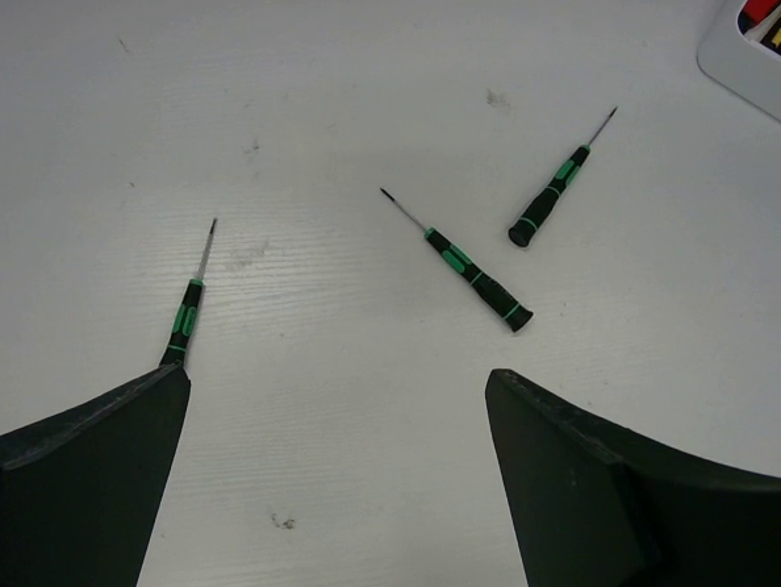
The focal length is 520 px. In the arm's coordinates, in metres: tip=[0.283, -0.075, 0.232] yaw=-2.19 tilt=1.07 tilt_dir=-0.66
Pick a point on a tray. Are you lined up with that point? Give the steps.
Tray: at (747, 49)
Where the gripper would land, going straight down: (322, 402)
Offset right in the picture ≈ 0.314 m
Offset up in the picture ≈ 0.263 m
Picture right, in the arm's axes = (cos(yaw), sin(yaw)) = (cos(-2.19), sin(-2.19)) = (-0.580, -0.814)
Picture up, in the arm's axes = (-sin(yaw), cos(yaw)) = (0.814, -0.580)
Move = offset right × picture right + offset up × picture up = 0.314 × (-0.580, -0.814) + 0.263 × (0.814, -0.580) = (0.032, -0.408) m
New position = tip + move = (0.283, -0.075) + (0.032, -0.408) = (0.315, -0.483) m
Distance to move = √(0.032² + (-0.408)²) = 0.409 m
Lined up (within 0.02 m)? 0.409 ≥ 0.02, so no
